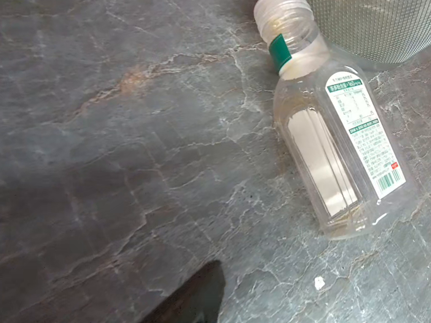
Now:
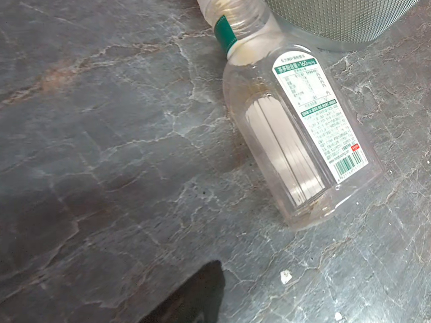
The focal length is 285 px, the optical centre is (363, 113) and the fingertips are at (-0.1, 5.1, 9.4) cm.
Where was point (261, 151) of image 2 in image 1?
[302, 161]
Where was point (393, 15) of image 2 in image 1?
[426, 40]
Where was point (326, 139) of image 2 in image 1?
[370, 156]
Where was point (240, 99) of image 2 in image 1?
[285, 110]
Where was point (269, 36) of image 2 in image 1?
[319, 56]
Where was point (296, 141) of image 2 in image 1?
[334, 154]
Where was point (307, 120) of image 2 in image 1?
[354, 137]
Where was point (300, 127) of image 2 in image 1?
[345, 142]
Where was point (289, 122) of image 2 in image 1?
[331, 135]
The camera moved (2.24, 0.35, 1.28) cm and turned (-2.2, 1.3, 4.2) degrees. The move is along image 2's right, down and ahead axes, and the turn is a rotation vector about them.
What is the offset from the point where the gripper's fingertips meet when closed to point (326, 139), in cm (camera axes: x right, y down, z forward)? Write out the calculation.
In image 1: (370, 156)
Lens distortion: small
Without the rotation = (370, 156) rotated by (2.2, -1.3, -4.2) degrees = (366, 144)
Shift in x = 366 - 326 = 40 px
Pixels from centre = 366 - 363 = 3 px
Depth = (focal length × move right - pixels from centre × move ahead) / shift = (285 × 2.24 - 3 × 1.28) / 40 = (638.4 - 3.84) / 40 = 634.56 / 40 = 15.9 cm
Right of the camera ≈ -2.0 cm
Down from the camera ≈ 1.3 cm
From the fingertips = (right, down, depth) - fingertips = (-2.0, 1.3, 15.9) - (-0.1, 5.1, 9.4) = (-1.9, -3.8, 6.5) cm
Between the fingers? no
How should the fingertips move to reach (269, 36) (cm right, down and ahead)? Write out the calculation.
In image 1: (319, 56)
Lens distortion: small
Without the rotation = (319, 56) rotated by (2.2, -1.3, -4.2) degrees = (307, 48)
Shift in x = 307 - 269 = 38 px
Pixels from centre = 307 - 363 = -56 px
Depth = (focal length × move right - pixels from centre × move ahead) / shift = (285 × 2.24 - (-56) × 1.28) / 38 = (638.4 - (-71.68)) / 38 = 710.08 / 38 = 18.7 cm
Right of the camera ≈ -6.2 cm
Down from the camera ≈ -4.7 cm
From the fingertips = (right, down, depth) - fingertips = (-6.2, -4.7, 18.7) - (-0.1, 5.1, 9.4) = (-6.1, -9.8, 9.3) cm
Between the fingers? no
